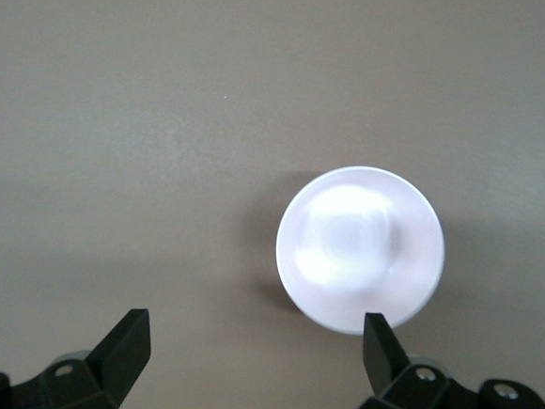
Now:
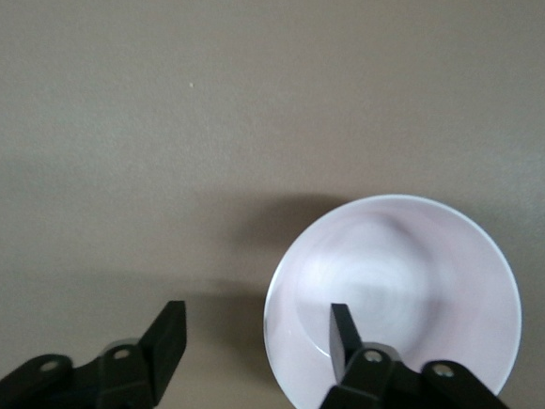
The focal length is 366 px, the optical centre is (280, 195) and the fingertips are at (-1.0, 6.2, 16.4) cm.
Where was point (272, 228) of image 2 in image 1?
[280, 195]
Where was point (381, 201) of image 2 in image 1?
[356, 171]
